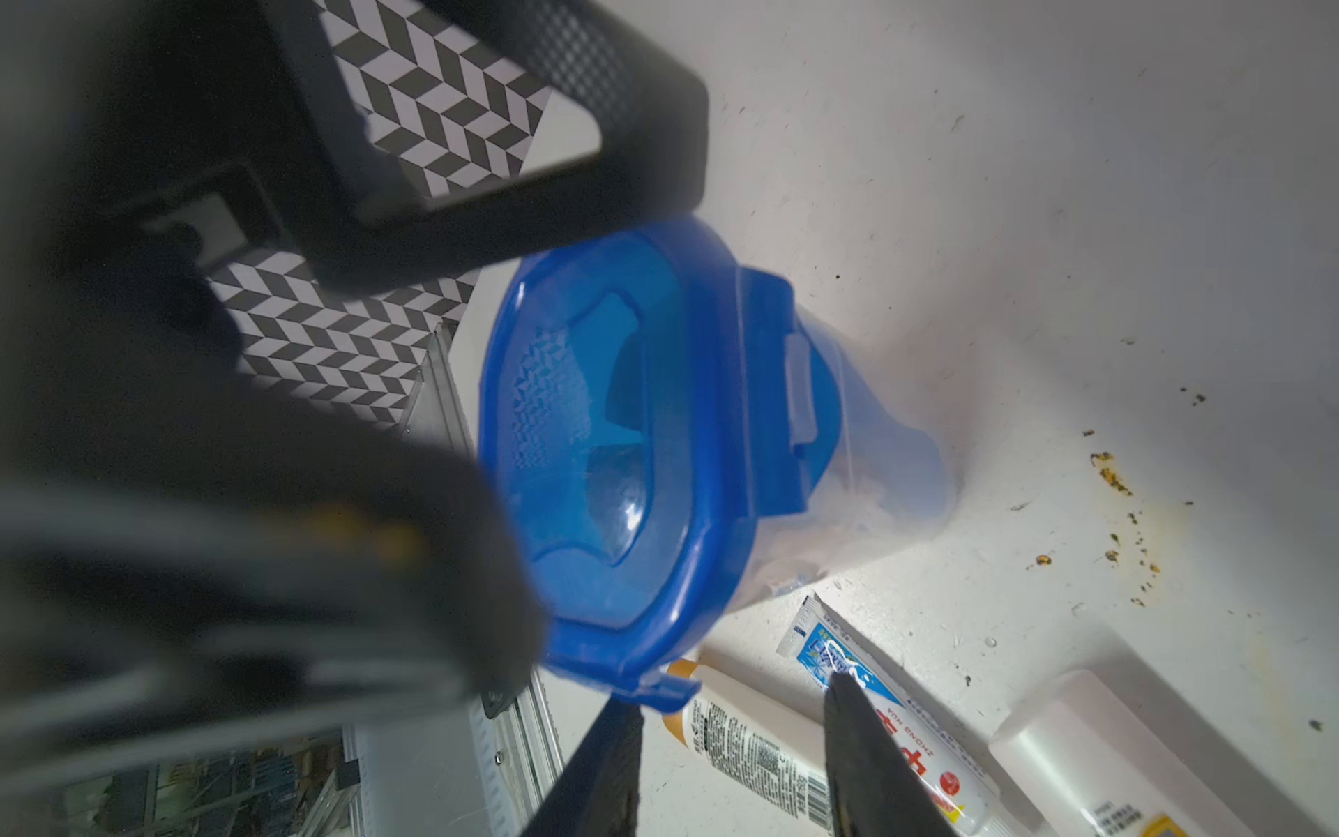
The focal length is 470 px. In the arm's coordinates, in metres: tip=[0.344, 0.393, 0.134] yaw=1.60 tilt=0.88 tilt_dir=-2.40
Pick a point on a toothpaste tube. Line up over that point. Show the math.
Toothpaste tube: at (820, 646)
Spot straight below the gripper: (892, 616)
Offset right in the picture ≈ -0.030 m
Offset up in the picture ≈ -0.015 m
Picture right, in the arm's axes = (cos(yaw), sin(yaw)) = (cos(1.60), sin(1.60)) = (-0.029, 1.000)
Picture up, in the arm's axes = (-sin(yaw), cos(yaw)) = (-1.000, -0.029)
Move = offset right · picture right + offset up · picture up = -0.030 · (-0.029, 1.000) + (-0.015) · (-1.000, -0.029) = (0.016, -0.030) m
New position = tip + move = (0.344, 0.393) + (0.016, -0.030) = (0.360, 0.363) m
Distance to move = √(0.016² + (-0.030)²) = 0.034 m
Lined up already (within 0.02 m)? 0.034 ≥ 0.02, so no
